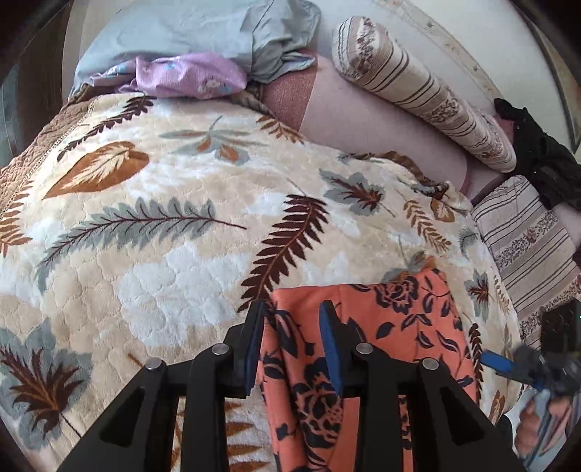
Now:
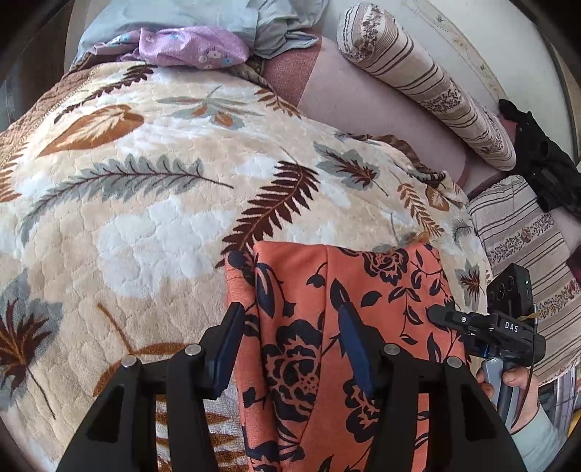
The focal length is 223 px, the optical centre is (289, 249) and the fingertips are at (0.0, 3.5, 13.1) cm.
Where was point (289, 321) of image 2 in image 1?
[312, 360]
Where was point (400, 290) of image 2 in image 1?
[411, 318]
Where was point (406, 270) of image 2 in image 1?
[417, 297]
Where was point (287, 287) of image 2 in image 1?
[305, 328]
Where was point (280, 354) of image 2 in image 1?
[309, 390]
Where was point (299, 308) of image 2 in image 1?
[319, 347]
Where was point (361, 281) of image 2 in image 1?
[374, 314]
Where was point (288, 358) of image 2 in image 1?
[316, 394]
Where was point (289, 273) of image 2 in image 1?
[306, 316]
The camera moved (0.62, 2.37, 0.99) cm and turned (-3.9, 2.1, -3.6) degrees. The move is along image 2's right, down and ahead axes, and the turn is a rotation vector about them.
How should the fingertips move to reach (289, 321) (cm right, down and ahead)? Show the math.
In image 1: (312, 360)
Lens distortion: too large to triangulate
Depth by eye ≈ 13.3 cm
Right of the camera = (x − centre x) × depth / focal length = (289 − 289) × 13.3 / 223 = 0.0 cm
Down from the camera = (y − centre y) × depth / focal length = (321 − 249) × 13.3 / 223 = 4.3 cm
From the fingertips = (right, down, depth) − fingertips = (0.0, 4.3, 13.3) − (0.0, 3.5, 13.1) = (0.0, 0.8, 0.2) cm
Between the fingers? maybe
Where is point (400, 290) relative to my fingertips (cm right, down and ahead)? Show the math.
In image 1: (411, 318)
Lens distortion: too large to triangulate
Depth by eye ≈ 18.8 cm
Right of the camera ≈ 10.3 cm
Down from the camera ≈ 3.8 cm
From the fingertips = (right, down, depth) − fingertips = (10.3, 3.8, 18.8) − (0.0, 3.5, 13.1) = (10.3, 0.3, 5.7) cm
Between the fingers? no
